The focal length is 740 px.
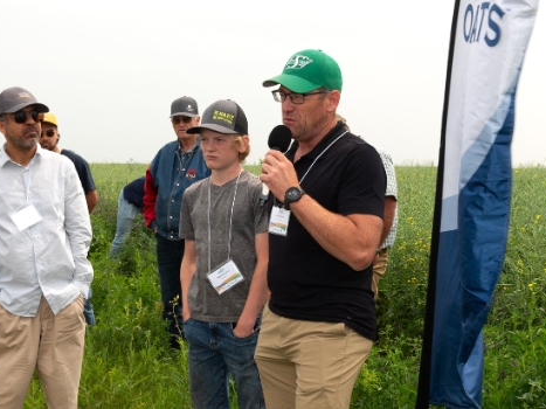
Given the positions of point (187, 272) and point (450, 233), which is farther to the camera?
point (187, 272)

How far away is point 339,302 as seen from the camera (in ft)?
8.91

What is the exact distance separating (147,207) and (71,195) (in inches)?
87.2

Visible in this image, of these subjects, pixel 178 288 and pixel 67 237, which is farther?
pixel 178 288

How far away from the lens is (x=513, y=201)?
356 inches

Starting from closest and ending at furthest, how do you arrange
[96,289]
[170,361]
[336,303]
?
[336,303]
[170,361]
[96,289]

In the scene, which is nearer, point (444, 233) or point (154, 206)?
point (444, 233)

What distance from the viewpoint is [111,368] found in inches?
222

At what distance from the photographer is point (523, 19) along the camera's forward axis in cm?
256

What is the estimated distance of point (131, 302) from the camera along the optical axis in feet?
22.5

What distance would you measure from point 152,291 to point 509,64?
5.09 m

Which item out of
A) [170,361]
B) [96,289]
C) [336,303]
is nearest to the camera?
[336,303]

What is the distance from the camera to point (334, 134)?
9.28ft

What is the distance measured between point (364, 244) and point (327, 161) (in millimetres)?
359

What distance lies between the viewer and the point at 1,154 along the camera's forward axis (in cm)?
368

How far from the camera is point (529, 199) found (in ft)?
29.4

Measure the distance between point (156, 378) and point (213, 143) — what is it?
2.46m

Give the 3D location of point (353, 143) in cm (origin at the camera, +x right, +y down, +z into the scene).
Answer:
(30, -22, 273)

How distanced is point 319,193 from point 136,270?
6.55m

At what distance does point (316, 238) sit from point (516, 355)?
2358 millimetres

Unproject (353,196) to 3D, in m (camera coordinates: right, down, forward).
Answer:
(0.28, -0.03, 2.63)

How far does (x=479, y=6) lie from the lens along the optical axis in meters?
2.71

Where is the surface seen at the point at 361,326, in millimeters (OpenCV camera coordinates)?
(326, 449, 2739)
